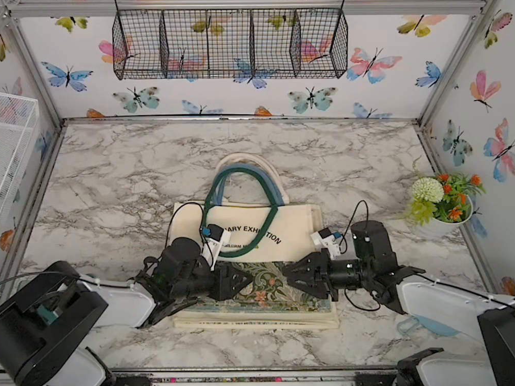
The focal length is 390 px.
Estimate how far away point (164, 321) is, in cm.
85.1
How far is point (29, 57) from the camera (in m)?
1.060
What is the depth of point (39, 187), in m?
1.139
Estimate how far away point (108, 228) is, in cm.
99.6
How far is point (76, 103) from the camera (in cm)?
122.5
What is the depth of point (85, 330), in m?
0.472
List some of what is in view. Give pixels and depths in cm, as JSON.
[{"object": "blue handled canvas tote bag", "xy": [221, 187], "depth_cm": 103.6}]
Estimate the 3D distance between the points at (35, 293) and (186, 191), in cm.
60.4
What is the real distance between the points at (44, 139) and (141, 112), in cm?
31.3
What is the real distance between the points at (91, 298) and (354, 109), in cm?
102.5
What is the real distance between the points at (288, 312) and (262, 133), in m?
0.568
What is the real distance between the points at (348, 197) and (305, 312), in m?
0.355
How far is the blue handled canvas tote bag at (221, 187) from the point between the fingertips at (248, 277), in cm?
27.0
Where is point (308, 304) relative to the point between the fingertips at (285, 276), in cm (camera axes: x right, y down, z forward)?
4.6, 5.5, -1.2
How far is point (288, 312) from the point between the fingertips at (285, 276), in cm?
8.8
